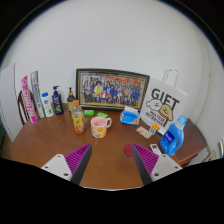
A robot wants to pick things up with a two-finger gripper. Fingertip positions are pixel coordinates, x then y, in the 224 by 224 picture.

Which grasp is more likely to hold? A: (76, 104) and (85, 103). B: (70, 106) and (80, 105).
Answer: B

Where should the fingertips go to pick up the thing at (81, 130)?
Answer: [[70, 107], [81, 105]]

